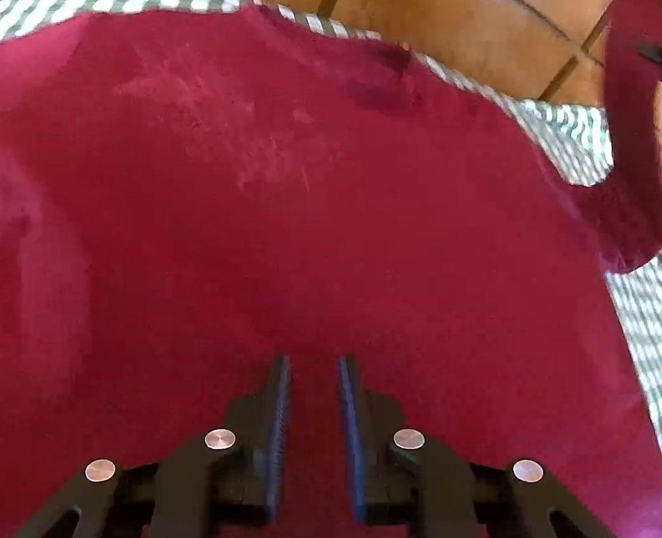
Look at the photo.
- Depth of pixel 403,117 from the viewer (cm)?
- 27 centimetres
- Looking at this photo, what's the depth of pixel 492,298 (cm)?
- 20 centimetres
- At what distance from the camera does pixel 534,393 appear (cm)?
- 18 centimetres
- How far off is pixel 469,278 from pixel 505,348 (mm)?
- 42 millimetres
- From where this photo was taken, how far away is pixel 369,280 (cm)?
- 17 centimetres
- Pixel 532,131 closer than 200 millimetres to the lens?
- No
